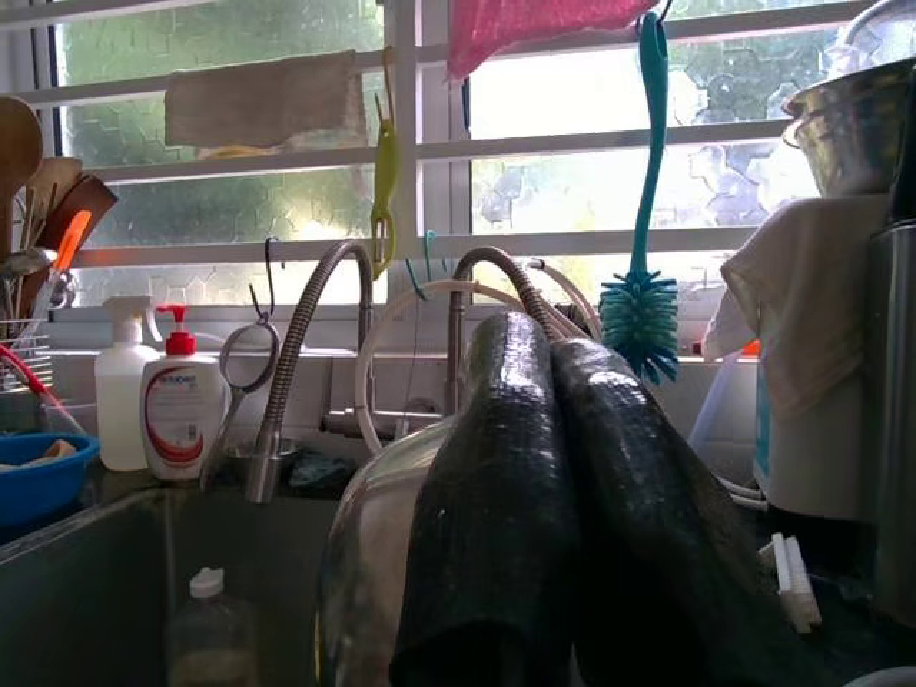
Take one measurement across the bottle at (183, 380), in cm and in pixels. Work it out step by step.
Real span ~ 18.7 cm
Opposite edges: (183, 307), (183, 480)
Span in the image = 480 - 307 = 173 px
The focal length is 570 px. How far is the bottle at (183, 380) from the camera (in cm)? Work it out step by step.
Depth = focal length * real span / span in the image = 570 * 18.7 / 173 = 61.6 cm
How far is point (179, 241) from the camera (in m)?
0.78
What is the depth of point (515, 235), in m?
0.60
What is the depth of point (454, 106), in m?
0.67
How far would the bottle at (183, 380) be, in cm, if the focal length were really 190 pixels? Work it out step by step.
Depth = focal length * real span / span in the image = 190 * 18.7 / 173 = 20.5 cm
